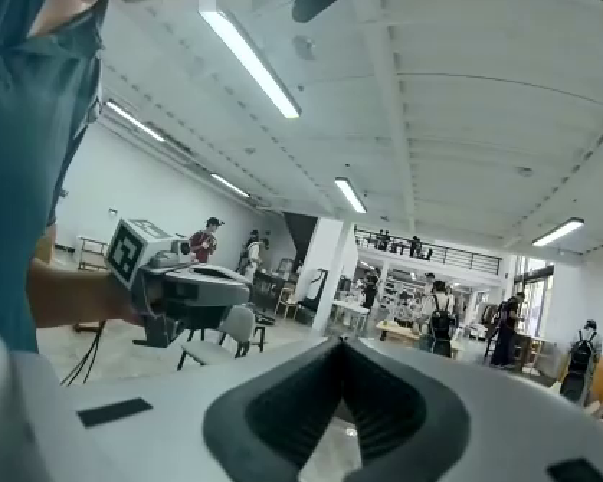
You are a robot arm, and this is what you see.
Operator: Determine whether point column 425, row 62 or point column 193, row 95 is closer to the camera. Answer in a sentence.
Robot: In the depth comparison of point column 425, row 62 and point column 193, row 95, the closer one is point column 425, row 62.
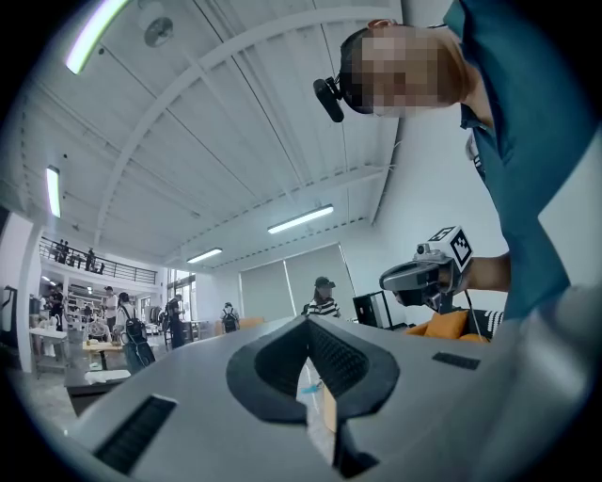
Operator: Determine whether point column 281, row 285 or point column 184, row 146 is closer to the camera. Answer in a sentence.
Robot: In the depth comparison of point column 281, row 285 and point column 184, row 146, the closer one is point column 184, row 146.
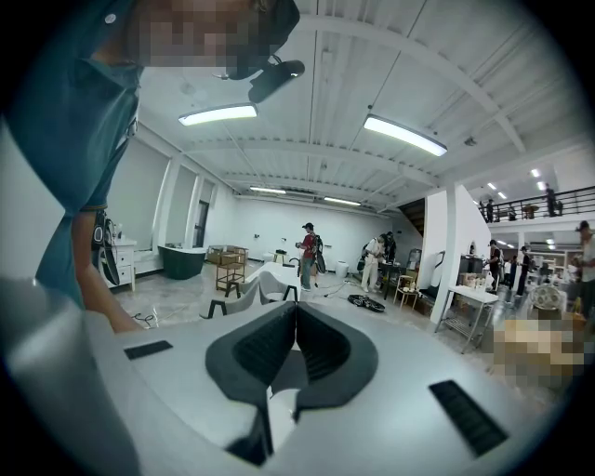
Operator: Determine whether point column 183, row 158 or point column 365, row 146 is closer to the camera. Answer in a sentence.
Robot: In the depth comparison of point column 183, row 158 and point column 365, row 146, the closer one is point column 365, row 146.
